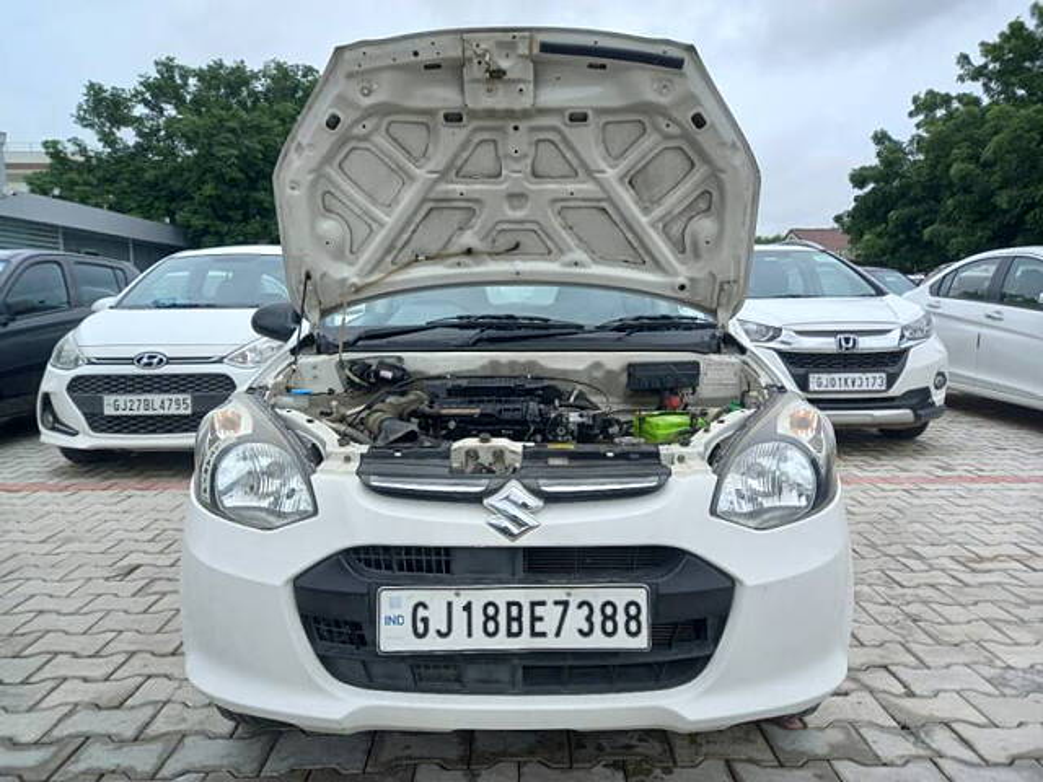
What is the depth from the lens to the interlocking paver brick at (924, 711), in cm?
240.0
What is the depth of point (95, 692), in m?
2.543
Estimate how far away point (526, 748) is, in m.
2.205
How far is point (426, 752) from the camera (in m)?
2.201
